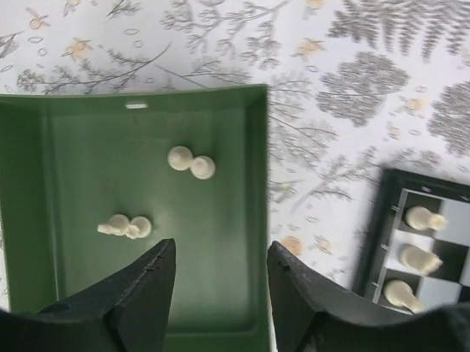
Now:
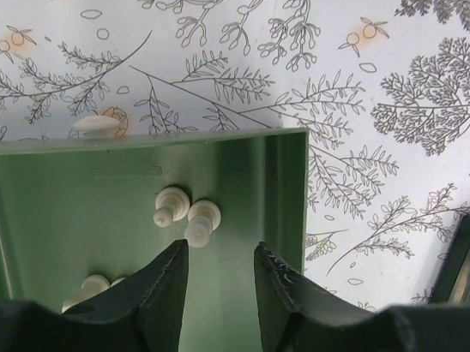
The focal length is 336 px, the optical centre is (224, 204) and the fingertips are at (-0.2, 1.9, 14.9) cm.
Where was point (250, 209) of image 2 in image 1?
[235, 163]
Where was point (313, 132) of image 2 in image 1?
[278, 110]
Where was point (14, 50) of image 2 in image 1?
[76, 53]
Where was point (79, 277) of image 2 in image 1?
[107, 214]
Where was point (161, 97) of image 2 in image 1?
[175, 85]
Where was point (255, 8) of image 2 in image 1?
[238, 31]
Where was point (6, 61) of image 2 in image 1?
[70, 60]
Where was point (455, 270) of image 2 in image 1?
[382, 210]
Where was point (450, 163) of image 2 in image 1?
[371, 132]
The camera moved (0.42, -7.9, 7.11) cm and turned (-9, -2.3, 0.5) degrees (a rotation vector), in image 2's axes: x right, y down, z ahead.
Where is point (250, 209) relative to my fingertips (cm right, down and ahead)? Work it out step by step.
Same point in image 1: (235, 163)
Lens distortion: small
With the camera's turn undone = (235, 163) rotated by (9, 2.3, -0.5) degrees = (249, 108)
Disparity in y = 108 - 209 = -101 px
Pixels from centre = 108 - 204 = -96 px
Depth = (focal length * move down - pixels from centre * move ahead) / disparity = (336 * (-7.9) - (-96) * 7.11) / (-101) = (-2654.4 - (-682.56)) / (-101) = -1971.84 / (-101) = 19.5 cm
Right of the camera = (x - centre x) * depth / focal length = (250 - 224) * 19.5 / 336 = 1.5 cm
Down from the camera = (y - centre y) * depth / focal length = (209 - 204) * 19.5 / 336 = 0.3 cm
Offset = (right, down, depth) - fingertips = (1.5, 0.3, 19.5) - (-0.2, 1.9, 14.9) = (1.7, -1.6, 4.6) cm
Is that point where the fingertips would close? no
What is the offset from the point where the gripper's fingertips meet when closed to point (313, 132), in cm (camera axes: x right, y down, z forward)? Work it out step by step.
Same point in image 1: (278, 110)
Lens distortion: small
With the camera's turn undone = (278, 110) rotated by (9, 2.3, -0.5) degrees = (295, 48)
Disparity in y = 48 - 132 = -84 px
Pixels from centre = 48 - 204 = -156 px
Depth = (focal length * move down - pixels from centre * move ahead) / disparity = (336 * (-7.9) - (-156) * 7.11) / (-84) = (-2654.4 - (-1109.16)) / (-84) = -1545.24 / (-84) = 18.4 cm
Right of the camera = (x - centre x) * depth / focal length = (313 - 224) * 18.4 / 336 = 4.9 cm
Down from the camera = (y - centre y) * depth / focal length = (132 - 204) * 18.4 / 336 = -3.9 cm
Offset = (right, down, depth) - fingertips = (4.9, -3.9, 18.4) - (-0.2, 1.9, 14.9) = (5.1, -5.8, 3.5) cm
Is that point where the fingertips would close? no
